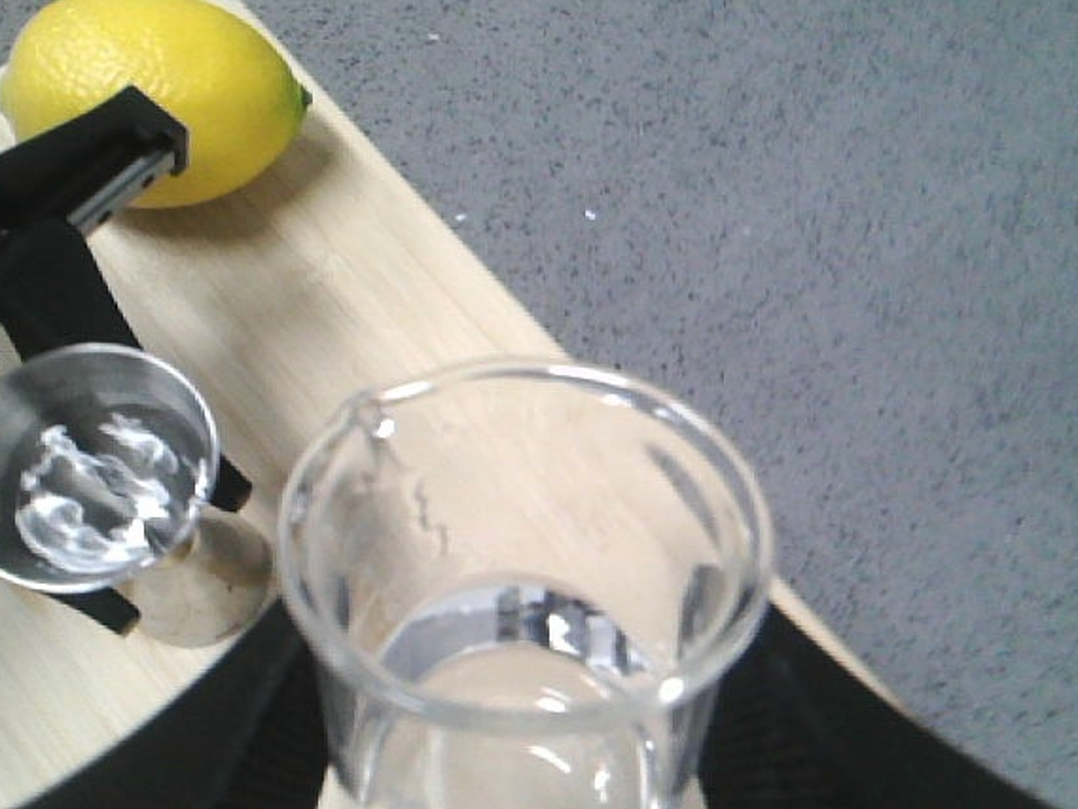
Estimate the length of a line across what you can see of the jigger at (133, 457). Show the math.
Actual span: about 4.4 cm
Edge pixels: (80, 592), (170, 367)
Span in the image = sqrt((170 - 80)^2 + (592 - 367)^2) = 242 px
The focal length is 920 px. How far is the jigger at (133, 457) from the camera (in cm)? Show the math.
Depth = focal length * actual span / span in the image = 920 * 4.4 / 242 = 16.7 cm
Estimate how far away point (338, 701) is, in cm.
10.3
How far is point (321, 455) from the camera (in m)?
0.106
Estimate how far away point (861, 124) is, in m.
0.385
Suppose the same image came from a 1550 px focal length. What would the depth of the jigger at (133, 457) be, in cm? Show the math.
Depth = focal length * actual span / span in the image = 1550 * 4.4 / 242 = 28.2 cm
